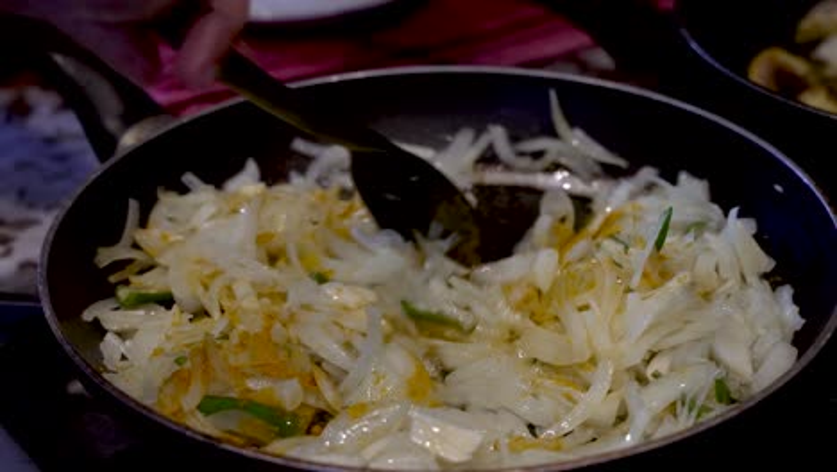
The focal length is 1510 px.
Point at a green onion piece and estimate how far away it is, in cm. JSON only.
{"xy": [258, 412], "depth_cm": 51.5}
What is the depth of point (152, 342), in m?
0.572
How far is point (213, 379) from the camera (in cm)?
53.3
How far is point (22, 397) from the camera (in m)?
0.568
